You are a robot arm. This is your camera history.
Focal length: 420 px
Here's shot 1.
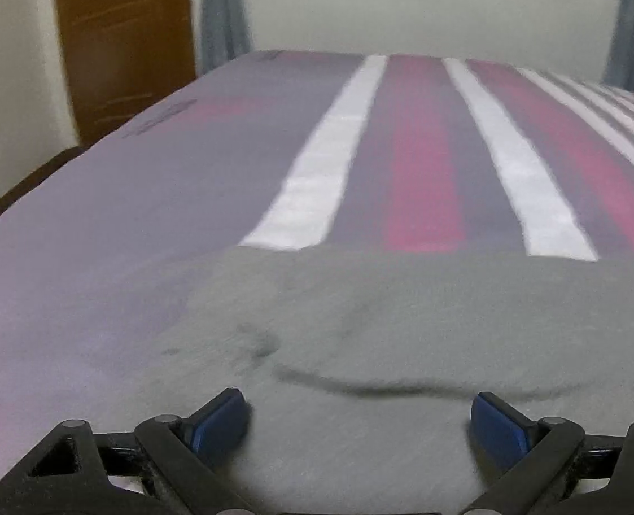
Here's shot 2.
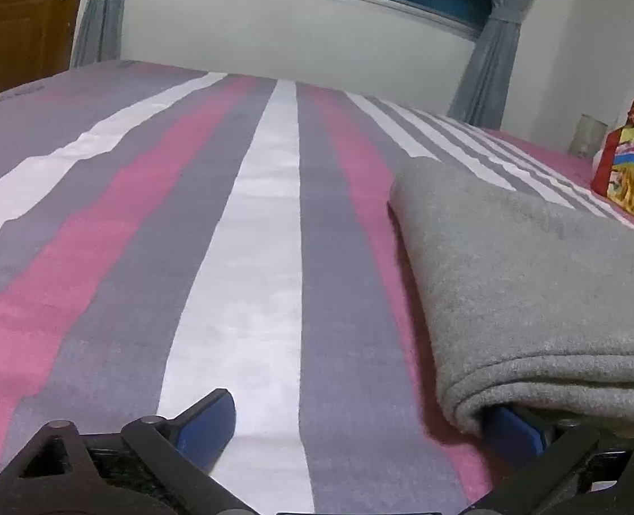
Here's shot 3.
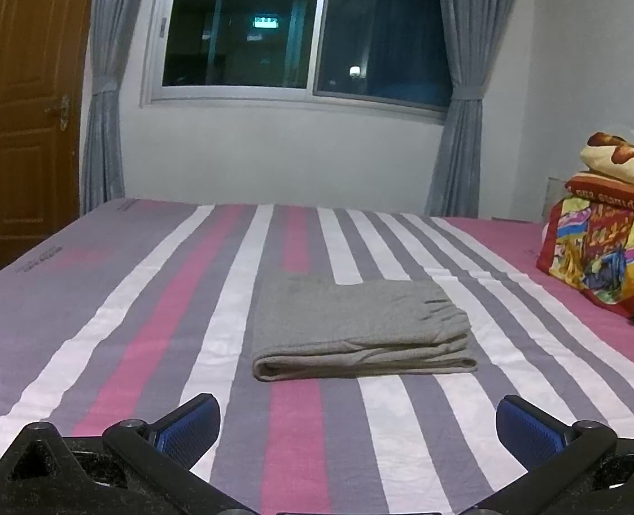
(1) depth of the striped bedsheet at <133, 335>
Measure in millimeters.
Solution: 558
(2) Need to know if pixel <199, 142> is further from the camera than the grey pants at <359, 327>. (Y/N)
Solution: Y
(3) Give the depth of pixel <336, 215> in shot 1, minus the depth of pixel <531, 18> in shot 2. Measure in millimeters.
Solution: -1338
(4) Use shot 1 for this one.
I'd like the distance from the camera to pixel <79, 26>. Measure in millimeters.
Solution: 1597
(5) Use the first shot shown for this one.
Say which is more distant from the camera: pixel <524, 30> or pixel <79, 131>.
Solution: pixel <79, 131>
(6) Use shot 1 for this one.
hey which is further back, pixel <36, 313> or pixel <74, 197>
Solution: pixel <74, 197>
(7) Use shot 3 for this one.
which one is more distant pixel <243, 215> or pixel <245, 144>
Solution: pixel <245, 144>
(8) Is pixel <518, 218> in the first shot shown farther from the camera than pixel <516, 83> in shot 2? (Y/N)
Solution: N
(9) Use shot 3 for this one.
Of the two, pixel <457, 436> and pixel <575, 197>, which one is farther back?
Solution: pixel <575, 197>
